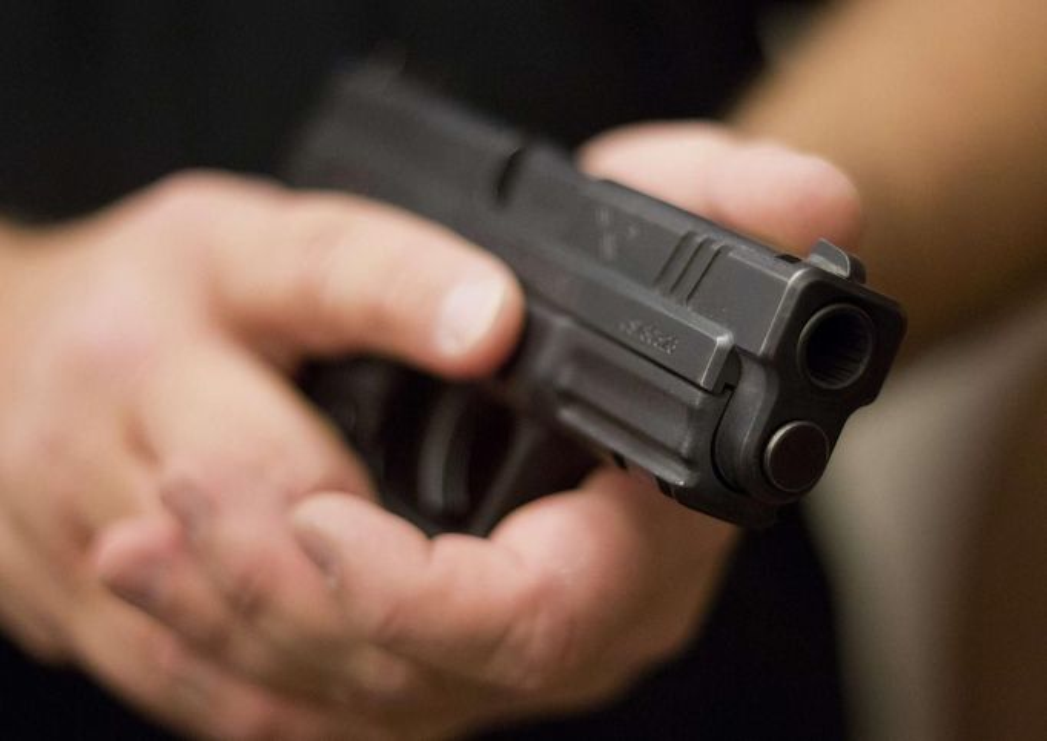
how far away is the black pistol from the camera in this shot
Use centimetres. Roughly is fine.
roughly 38 cm
